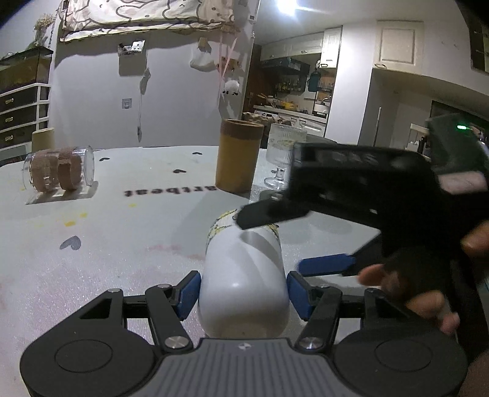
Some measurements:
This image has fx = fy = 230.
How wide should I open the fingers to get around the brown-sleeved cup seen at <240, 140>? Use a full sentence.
The brown-sleeved cup seen at <240, 140> has a width of 0.065 m.
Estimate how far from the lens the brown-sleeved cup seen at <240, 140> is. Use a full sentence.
In this image, the depth of the brown-sleeved cup seen at <240, 140> is roughly 0.344 m.
